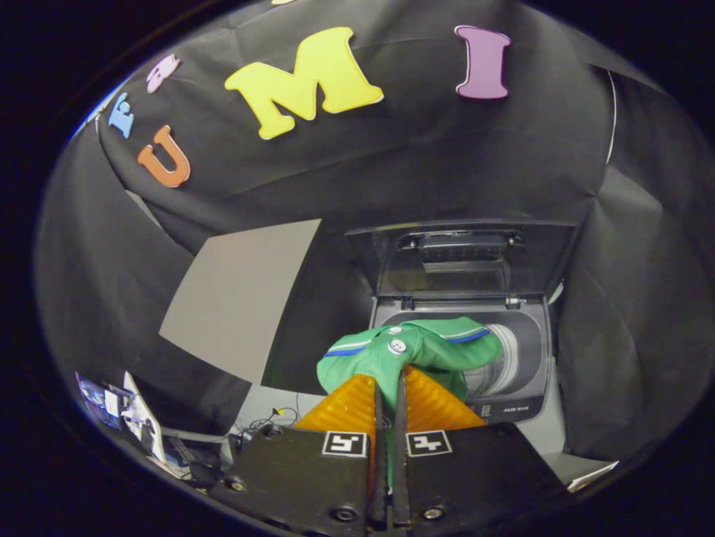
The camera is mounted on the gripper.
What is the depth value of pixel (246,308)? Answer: 33.9 centimeters.
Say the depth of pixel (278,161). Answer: 62.1 centimeters.
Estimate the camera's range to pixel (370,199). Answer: 72.8 centimeters.
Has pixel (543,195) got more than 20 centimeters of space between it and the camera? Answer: Yep.
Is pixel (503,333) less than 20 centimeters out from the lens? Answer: Nope.
